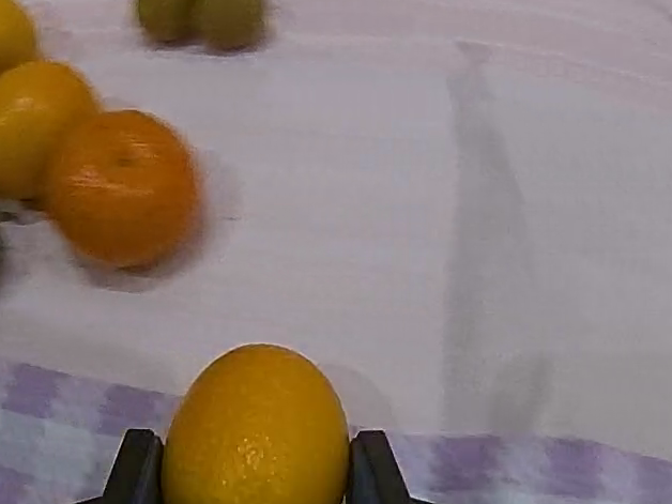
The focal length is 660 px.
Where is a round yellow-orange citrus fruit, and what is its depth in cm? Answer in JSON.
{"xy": [255, 457], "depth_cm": 10.4}
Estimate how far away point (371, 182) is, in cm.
17.4
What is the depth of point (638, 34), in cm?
19.6
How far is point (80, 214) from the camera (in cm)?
15.0
